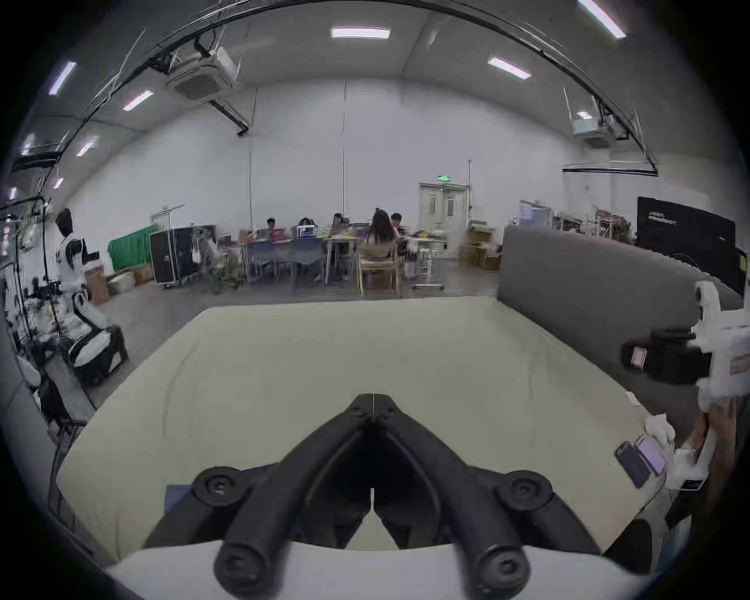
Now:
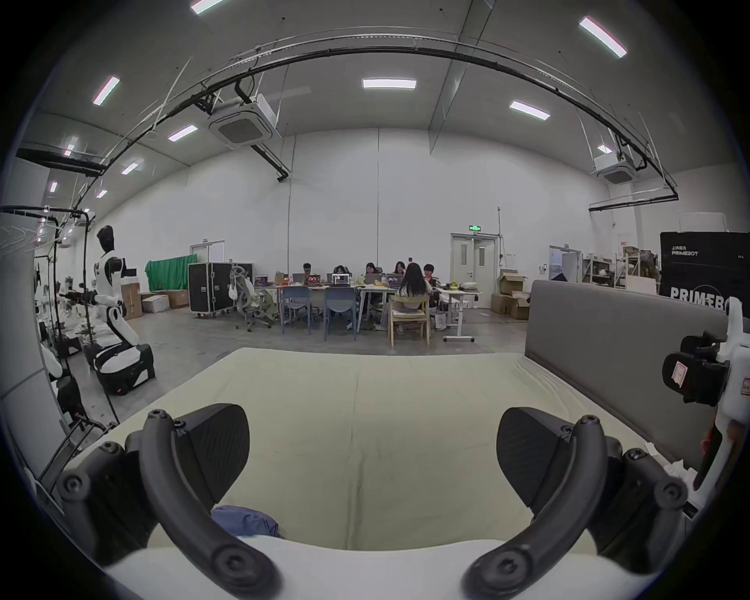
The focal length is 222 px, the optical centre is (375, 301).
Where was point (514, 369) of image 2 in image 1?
[486, 311]
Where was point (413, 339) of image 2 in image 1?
[382, 287]
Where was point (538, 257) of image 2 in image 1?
[508, 210]
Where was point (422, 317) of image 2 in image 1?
[390, 265]
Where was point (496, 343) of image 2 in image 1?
[466, 291]
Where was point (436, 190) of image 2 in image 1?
[404, 140]
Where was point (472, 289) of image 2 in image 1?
[441, 237]
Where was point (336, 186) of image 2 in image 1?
[300, 137]
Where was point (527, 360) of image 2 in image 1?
[499, 304]
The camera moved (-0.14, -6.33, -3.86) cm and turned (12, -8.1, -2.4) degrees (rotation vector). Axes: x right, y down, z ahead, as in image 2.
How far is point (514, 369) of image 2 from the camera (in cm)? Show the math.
Same point in image 1: (486, 311)
Lens distortion: too large to triangulate
Depth by eye: about 108.1 cm
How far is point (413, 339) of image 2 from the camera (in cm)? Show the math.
Same point in image 1: (382, 287)
Lens distortion: small
With the camera's turn undone = (382, 287) rotated by (-12, 8.1, 2.4) degrees = (414, 335)
Parallax in y = 335 - 339 = -4 px, too small to triangulate
Depth by eye: about 340.0 cm
